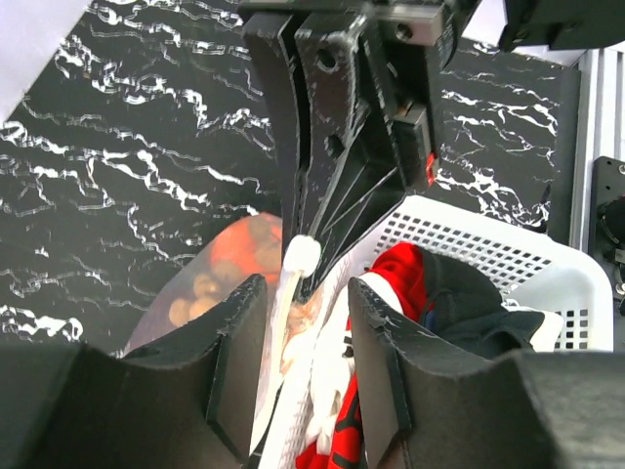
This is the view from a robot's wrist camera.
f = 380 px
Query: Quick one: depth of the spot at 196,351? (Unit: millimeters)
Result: It's 75 mm away.
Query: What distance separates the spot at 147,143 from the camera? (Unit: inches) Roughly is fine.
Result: The camera is 19 in from the spot at 147,143.
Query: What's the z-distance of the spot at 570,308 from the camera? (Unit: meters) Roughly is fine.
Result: About 0.37 m.
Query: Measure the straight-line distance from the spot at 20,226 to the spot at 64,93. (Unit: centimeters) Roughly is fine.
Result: Close to 19 cm.
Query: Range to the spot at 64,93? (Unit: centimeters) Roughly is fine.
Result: Depth: 50 cm.
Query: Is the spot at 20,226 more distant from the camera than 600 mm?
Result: no
